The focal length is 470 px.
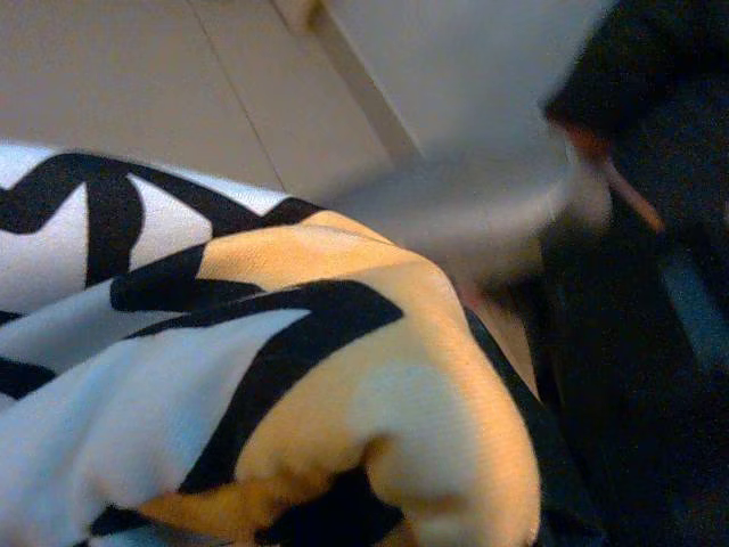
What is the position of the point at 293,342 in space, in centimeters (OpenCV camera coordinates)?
(-1.0, 0.9, 6.3)

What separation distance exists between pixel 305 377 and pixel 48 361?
44 mm

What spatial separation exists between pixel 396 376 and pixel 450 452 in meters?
0.011

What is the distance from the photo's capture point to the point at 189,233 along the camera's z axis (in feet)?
0.255

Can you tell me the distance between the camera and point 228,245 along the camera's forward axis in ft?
0.241

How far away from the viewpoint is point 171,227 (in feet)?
0.253

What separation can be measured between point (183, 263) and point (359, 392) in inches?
1.38

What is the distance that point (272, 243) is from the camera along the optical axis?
0.245ft

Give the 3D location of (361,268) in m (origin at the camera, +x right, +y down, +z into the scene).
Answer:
(-0.001, -0.001, 0.074)

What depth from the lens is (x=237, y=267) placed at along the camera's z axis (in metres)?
0.074

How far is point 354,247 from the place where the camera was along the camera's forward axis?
3.04 inches

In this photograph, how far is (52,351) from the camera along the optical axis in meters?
0.072

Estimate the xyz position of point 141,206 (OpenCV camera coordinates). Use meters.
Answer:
(-0.037, -0.011, 0.076)

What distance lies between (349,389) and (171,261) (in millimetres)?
35

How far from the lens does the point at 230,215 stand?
0.080 meters

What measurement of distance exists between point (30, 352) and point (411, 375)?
0.060 metres

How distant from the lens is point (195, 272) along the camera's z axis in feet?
0.237

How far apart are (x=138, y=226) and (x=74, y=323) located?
0.059 feet
